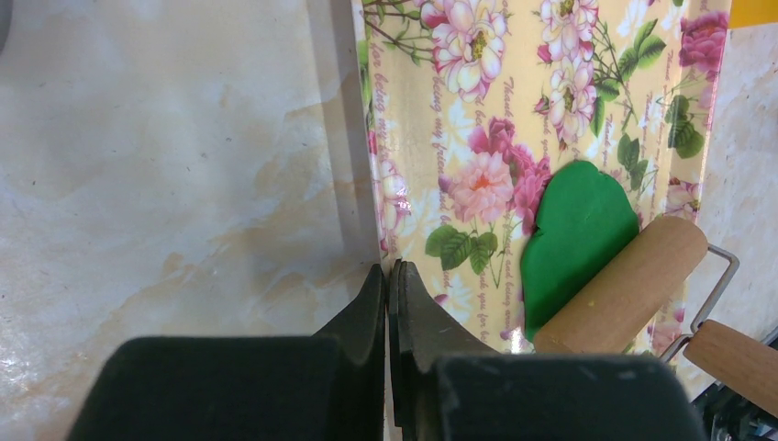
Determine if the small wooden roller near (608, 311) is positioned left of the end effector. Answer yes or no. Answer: No
